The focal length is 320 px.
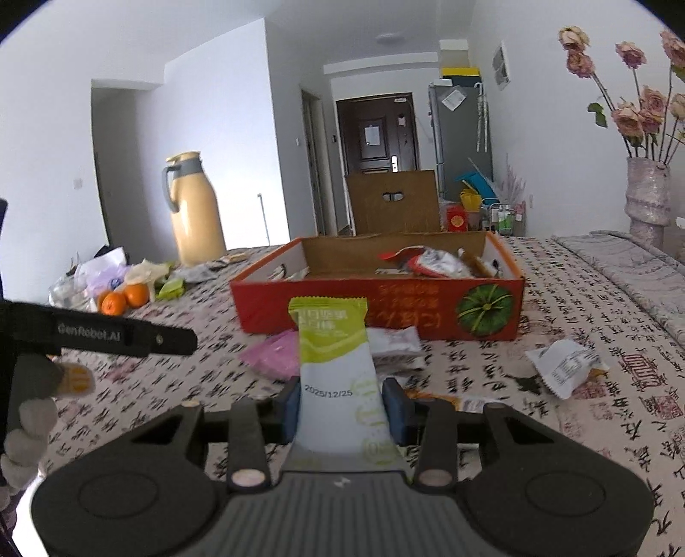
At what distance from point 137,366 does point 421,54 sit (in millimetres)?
4886

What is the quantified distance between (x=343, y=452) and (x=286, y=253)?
43.8 cm

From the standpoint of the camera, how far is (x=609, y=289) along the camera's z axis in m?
0.37

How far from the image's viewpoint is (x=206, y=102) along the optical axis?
97.93 inches

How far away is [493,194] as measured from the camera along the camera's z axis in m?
2.27

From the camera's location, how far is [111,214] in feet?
10.80

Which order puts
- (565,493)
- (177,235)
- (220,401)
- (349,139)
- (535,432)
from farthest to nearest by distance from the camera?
(349,139)
(177,235)
(220,401)
(535,432)
(565,493)

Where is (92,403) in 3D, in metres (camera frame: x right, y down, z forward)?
(-0.282, 0.105, 0.263)

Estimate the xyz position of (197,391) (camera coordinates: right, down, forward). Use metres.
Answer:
(-0.144, 0.080, 0.282)

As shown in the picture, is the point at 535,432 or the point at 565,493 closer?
the point at 565,493

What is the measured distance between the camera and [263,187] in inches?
109.40

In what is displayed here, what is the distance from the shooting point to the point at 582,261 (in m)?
0.50

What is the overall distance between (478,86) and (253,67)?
7.046 feet

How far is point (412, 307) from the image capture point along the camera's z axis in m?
0.31

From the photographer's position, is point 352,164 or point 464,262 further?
point 352,164

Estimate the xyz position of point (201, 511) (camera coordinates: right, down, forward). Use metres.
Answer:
(-0.025, 0.035, 0.044)

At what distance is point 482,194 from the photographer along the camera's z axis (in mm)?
2415

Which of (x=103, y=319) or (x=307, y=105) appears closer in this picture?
(x=103, y=319)

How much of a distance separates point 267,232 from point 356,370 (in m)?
3.04

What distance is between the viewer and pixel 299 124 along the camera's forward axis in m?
3.07

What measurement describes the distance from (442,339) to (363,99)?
193.05 inches

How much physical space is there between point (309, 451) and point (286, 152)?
317.0 centimetres

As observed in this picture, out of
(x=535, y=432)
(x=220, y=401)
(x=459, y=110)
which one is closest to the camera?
(x=535, y=432)
